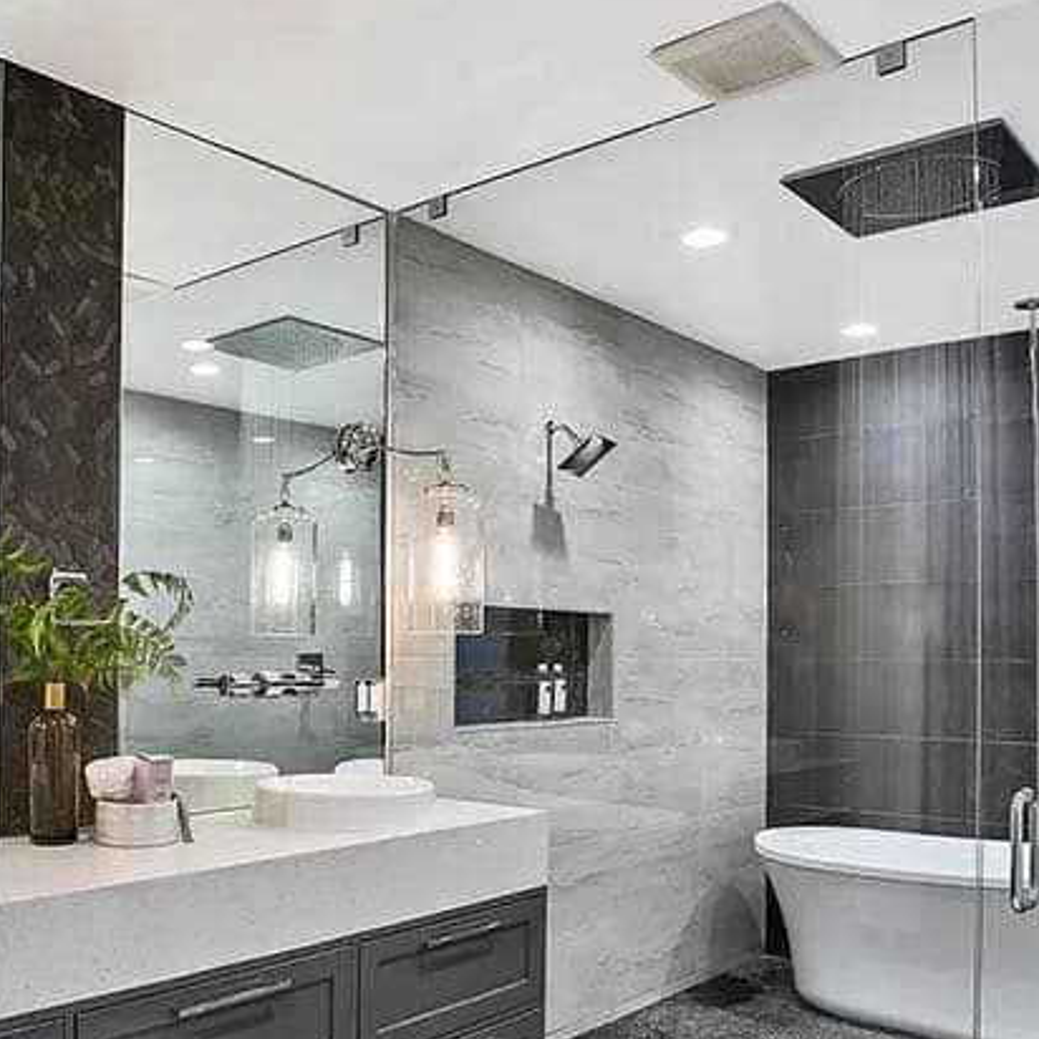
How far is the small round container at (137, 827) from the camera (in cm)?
251.6
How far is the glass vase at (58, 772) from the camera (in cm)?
255.3
